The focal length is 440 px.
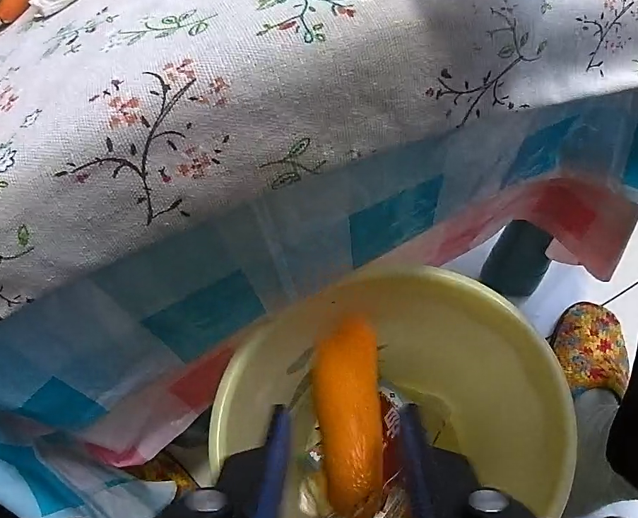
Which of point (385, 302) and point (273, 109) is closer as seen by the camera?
point (273, 109)

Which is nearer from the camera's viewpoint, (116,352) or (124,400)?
(116,352)

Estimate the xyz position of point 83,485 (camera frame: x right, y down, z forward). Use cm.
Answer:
(-16.6, 15.0, 23.8)

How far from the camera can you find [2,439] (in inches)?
7.36

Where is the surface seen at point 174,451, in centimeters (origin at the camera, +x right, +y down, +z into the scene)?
(-17.1, 21.9, 45.3)

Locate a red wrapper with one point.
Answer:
[391,421]

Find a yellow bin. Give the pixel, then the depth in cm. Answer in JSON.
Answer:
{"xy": [519, 343], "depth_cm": 24.8}

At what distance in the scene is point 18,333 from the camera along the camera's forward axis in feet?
0.489

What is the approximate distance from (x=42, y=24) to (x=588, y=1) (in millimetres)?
261

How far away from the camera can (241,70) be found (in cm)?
11.7

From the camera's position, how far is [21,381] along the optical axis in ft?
0.549

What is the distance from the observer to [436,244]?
305mm

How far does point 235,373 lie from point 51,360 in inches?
4.31

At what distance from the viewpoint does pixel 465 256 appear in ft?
1.776

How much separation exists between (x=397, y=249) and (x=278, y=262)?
93 millimetres

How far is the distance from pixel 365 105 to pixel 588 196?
0.853 ft

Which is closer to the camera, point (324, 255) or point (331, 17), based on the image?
point (331, 17)

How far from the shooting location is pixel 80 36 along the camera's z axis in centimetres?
14.8

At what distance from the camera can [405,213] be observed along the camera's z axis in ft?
0.740
